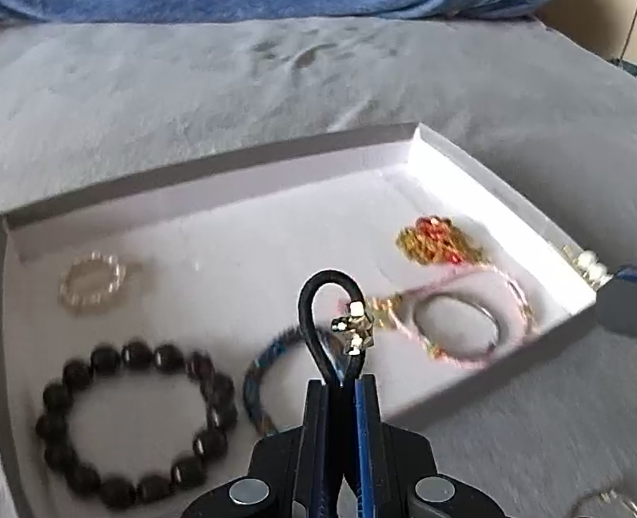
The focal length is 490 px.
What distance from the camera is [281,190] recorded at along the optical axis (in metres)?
0.321

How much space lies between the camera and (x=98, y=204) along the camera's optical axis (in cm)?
26.2

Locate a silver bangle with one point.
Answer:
[460, 321]

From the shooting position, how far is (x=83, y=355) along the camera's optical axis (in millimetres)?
211

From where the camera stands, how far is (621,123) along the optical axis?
531 mm

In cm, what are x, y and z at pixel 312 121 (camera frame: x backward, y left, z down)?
(-42.1, 0.6, -12.1)

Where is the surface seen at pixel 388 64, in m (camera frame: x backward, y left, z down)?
(-0.561, -0.083, -0.236)

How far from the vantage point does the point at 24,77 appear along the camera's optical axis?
470 millimetres

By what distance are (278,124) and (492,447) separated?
1.019 feet

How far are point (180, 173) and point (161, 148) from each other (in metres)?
0.101

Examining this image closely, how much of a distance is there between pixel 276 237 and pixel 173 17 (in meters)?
0.620

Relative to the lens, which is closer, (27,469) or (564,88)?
(27,469)

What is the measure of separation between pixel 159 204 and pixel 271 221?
0.226ft

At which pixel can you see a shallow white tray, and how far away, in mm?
(201, 173), 286 mm

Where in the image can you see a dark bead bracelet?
(137, 421)

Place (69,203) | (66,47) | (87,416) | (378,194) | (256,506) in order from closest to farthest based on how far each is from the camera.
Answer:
(256,506) → (87,416) → (69,203) → (378,194) → (66,47)

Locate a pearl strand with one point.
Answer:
(588, 265)

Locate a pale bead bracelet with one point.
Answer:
(95, 282)

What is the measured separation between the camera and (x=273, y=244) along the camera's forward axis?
282 millimetres

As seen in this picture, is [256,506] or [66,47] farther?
[66,47]

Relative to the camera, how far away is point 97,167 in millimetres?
337

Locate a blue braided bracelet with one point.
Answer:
(268, 376)

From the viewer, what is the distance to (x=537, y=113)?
20.10 inches
